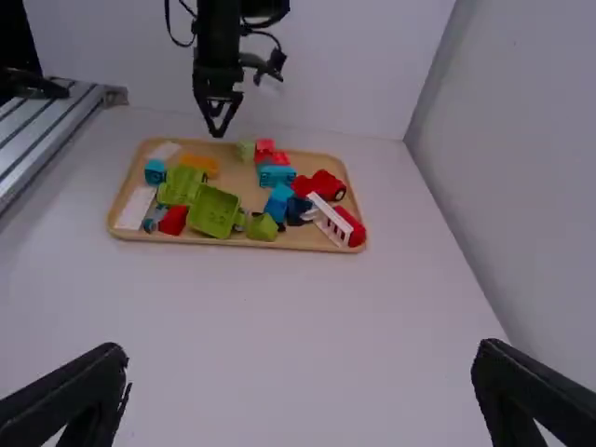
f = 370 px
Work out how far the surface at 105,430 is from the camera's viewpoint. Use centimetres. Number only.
8
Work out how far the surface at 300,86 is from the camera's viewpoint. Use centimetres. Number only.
78
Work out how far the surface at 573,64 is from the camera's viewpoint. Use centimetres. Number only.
46
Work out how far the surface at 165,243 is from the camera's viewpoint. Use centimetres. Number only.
50
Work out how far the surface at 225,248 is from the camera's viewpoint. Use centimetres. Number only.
52
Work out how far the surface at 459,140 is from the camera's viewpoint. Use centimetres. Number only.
69
